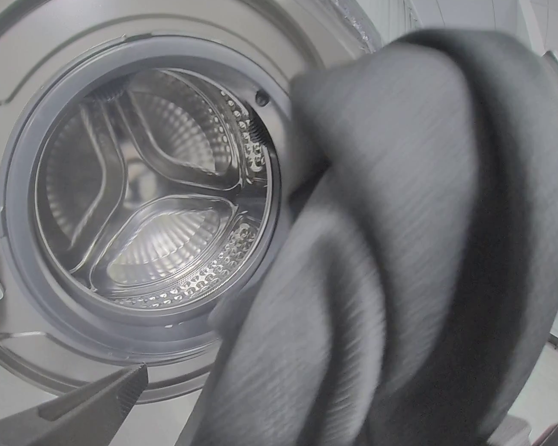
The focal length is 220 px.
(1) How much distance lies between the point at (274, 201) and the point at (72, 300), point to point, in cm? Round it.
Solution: 29 centimetres.
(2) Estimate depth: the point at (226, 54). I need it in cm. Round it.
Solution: 17 centimetres.
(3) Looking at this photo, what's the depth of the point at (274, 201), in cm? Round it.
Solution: 35 centimetres.
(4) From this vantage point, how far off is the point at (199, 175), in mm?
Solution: 489 millimetres.
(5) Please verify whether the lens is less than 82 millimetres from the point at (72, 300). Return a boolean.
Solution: False
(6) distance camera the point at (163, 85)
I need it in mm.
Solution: 373 millimetres.
